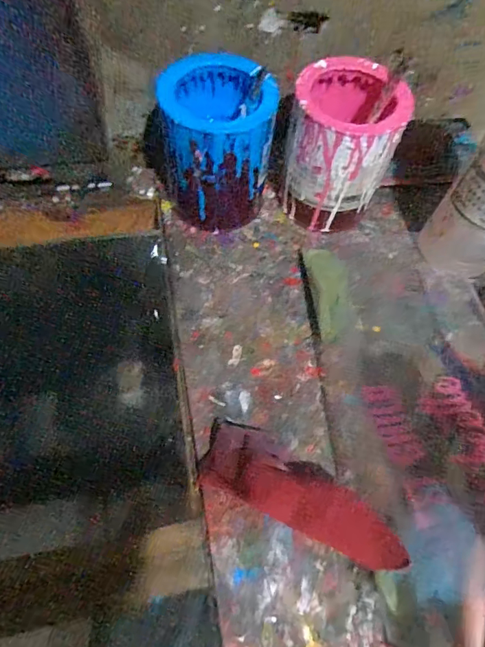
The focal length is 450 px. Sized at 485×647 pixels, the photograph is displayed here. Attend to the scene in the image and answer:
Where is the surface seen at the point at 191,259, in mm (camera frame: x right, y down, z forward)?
(-56, -69, 483)

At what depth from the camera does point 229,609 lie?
13.21 inches

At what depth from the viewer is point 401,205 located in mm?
536

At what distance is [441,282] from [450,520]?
0.816 ft

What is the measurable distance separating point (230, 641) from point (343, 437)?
18.1cm

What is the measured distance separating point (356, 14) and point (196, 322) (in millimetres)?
374

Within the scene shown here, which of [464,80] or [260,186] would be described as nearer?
[260,186]

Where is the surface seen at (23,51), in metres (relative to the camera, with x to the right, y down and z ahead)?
(-0.212, -0.264, 0.432)

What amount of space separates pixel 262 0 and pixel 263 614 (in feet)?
1.827

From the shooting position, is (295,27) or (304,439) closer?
(304,439)

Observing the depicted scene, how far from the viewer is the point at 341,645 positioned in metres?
0.328

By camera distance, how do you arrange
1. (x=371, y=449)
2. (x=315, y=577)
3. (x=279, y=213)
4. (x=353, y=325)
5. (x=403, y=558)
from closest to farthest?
(x=403, y=558), (x=315, y=577), (x=371, y=449), (x=353, y=325), (x=279, y=213)

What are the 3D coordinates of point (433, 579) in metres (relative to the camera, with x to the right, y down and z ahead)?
(0.147, 0.198, 0.344)

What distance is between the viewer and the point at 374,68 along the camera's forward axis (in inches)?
17.46

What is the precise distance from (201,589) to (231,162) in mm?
369

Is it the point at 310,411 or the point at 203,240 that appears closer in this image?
the point at 310,411

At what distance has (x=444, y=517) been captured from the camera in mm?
364

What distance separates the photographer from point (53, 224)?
534 mm

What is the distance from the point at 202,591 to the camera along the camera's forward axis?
34.6 cm

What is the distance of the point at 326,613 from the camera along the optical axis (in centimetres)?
33.8

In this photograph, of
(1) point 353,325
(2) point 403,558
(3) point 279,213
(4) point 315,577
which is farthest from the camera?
(3) point 279,213

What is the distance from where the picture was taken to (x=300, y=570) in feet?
1.150

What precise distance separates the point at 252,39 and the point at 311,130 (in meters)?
0.145
